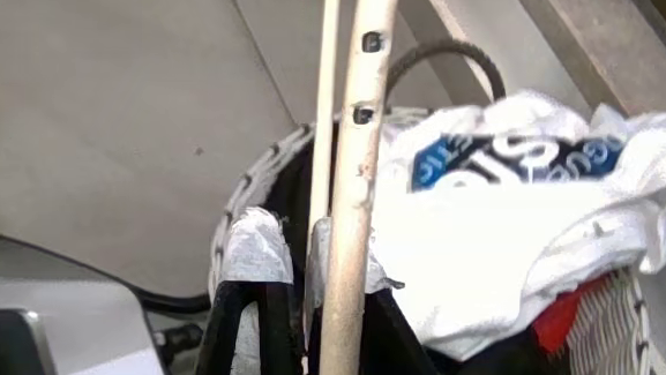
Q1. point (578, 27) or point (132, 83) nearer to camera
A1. Checking point (578, 27) against point (132, 83), the one with less depth is point (578, 27).

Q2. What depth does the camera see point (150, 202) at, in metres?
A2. Measured from the camera, point (150, 202) is 1.01 m away.

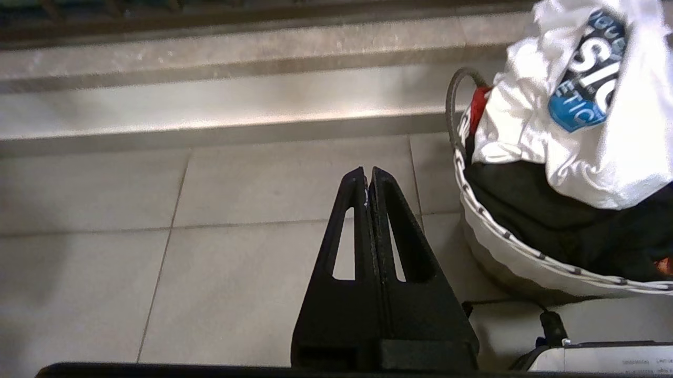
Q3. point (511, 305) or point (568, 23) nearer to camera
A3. Checking point (511, 305) against point (568, 23), the one with less depth is point (568, 23).

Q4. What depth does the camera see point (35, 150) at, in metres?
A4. Measured from the camera, point (35, 150) is 0.95 m away.

